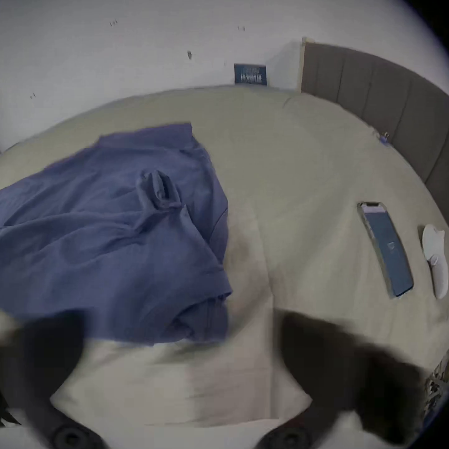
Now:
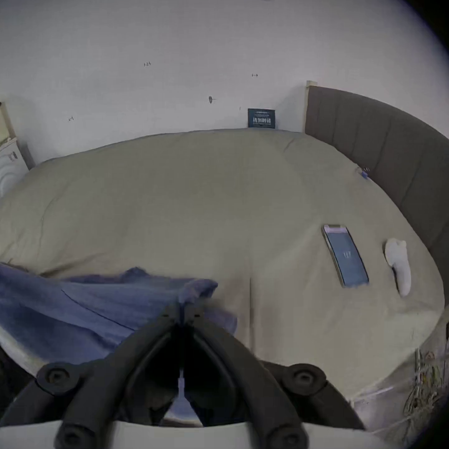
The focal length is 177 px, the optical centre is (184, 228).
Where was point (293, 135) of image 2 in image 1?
[288, 93]
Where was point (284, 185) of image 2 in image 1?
[297, 143]
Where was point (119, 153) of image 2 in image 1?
[81, 123]
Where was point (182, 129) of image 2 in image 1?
[157, 90]
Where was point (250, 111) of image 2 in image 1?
[236, 66]
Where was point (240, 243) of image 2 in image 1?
[246, 238]
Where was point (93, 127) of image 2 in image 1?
[56, 101]
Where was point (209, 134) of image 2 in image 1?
[188, 91]
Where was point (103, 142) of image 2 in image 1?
[69, 116]
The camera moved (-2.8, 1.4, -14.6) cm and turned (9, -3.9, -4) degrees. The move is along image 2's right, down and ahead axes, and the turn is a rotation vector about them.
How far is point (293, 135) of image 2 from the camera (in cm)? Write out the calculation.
Same point in image 1: (288, 93)
Lens distortion: too large to triangulate
Depth by eye ≈ 72.9 cm
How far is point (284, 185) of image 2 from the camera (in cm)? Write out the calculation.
Same point in image 1: (297, 143)
Lens distortion: too large to triangulate
Depth by eye ≈ 42.0 cm
